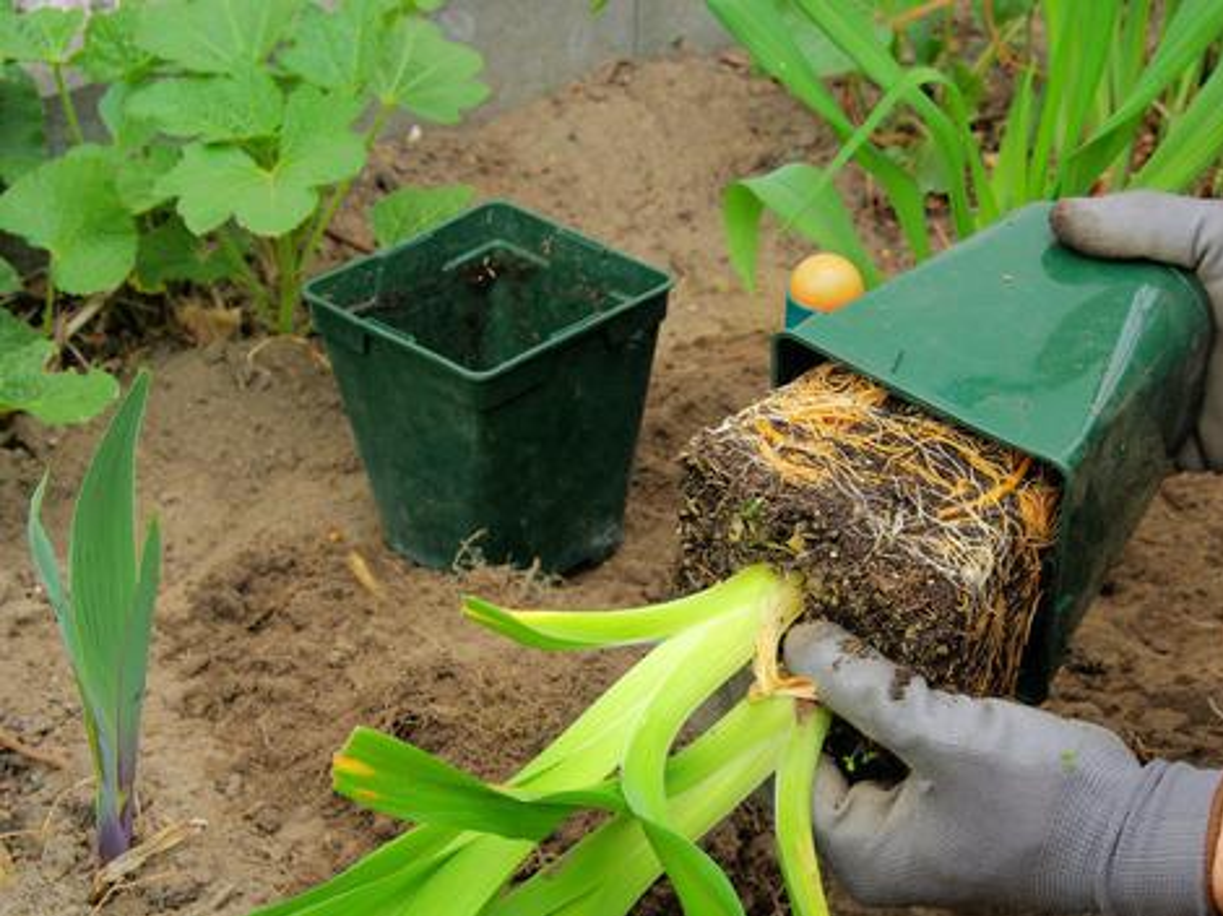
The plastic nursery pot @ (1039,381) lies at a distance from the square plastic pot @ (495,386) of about 28.8 cm.
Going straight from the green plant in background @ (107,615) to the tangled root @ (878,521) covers 28.0 cm.
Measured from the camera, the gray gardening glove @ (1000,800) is 99.7 cm away.
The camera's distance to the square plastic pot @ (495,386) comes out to 122.1 cm.
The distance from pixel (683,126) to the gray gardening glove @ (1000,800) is 78.6 cm.
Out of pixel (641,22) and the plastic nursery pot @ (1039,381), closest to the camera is the plastic nursery pot @ (1039,381).
